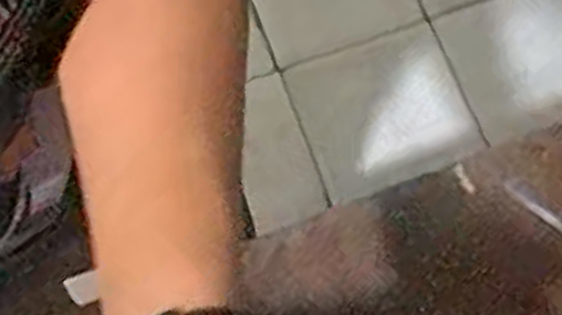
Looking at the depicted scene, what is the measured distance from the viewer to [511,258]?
2.315ft

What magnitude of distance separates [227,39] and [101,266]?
0.112 meters

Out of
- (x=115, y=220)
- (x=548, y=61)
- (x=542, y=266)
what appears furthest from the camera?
(x=548, y=61)

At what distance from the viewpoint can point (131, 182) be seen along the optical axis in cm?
35.2

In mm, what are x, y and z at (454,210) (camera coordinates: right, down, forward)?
(147, 45, 726)

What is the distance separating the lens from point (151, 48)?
36.8 cm

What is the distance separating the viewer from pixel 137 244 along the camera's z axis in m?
0.340

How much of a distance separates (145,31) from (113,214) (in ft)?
0.261

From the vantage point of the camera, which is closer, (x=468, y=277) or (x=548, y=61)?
(x=468, y=277)

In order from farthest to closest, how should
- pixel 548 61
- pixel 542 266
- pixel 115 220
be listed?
pixel 548 61 > pixel 542 266 > pixel 115 220

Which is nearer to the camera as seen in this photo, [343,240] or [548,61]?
[343,240]

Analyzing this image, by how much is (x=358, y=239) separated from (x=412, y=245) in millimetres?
46

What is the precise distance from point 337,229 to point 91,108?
401mm

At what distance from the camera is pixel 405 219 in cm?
73.2

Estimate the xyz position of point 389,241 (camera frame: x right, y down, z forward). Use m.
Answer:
(0.093, 0.071, 0.728)

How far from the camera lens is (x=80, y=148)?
0.366 metres

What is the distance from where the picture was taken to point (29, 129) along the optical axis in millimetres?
442

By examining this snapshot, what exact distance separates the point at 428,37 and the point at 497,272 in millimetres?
937

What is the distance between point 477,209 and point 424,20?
3.016 feet

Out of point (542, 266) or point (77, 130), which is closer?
point (77, 130)

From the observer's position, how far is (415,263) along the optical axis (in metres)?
0.717

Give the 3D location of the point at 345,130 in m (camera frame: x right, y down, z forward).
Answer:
(0.113, -0.047, 1.496)

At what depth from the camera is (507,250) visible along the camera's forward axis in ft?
2.323
